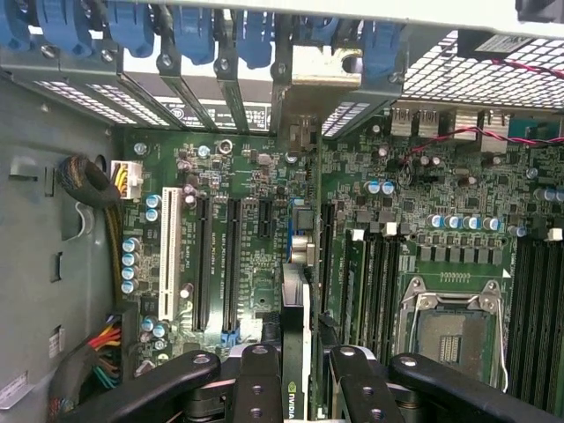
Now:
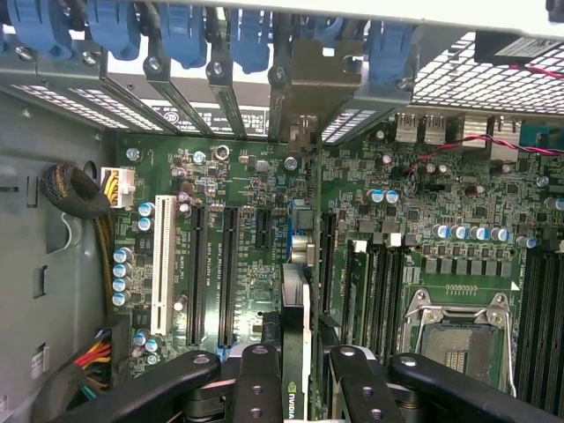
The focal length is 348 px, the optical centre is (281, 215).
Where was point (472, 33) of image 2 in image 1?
[455, 31]
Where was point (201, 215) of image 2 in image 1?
[206, 206]
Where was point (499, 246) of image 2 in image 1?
[491, 235]
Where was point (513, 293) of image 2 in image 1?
[504, 280]
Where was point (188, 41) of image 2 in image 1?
[198, 40]
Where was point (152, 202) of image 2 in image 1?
[159, 194]
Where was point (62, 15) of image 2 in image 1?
[84, 17]
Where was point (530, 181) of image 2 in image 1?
[520, 172]
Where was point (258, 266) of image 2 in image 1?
[260, 255]
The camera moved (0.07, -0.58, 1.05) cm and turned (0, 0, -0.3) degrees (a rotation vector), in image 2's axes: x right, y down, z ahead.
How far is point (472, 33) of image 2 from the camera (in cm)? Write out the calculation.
In image 1: (455, 31)
Lens distortion: small
Corrected for the turn = (455, 31) rotated by (0, 0, 0.3) degrees = (456, 32)
Shift in x = 456 - 472 = -16 px
Pixels from centre = 456 - 281 = 175 px
Depth = (focal length * move right - pixels from centre * move ahead) / shift = (348 * 0.07 - 175 * 1.05) / (-16) = (24.36 - 183.75) / (-16) = -159.39 / (-16) = 10.0 cm
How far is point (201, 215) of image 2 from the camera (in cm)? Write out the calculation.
In image 1: (206, 206)
Lens distortion: small
Corrected for the turn = (206, 206) rotated by (0, 0, 0.3) degrees = (206, 206)
Shift in y = 206 - 215 = -9 px, too small to triangulate
Depth ~ 21.9 cm
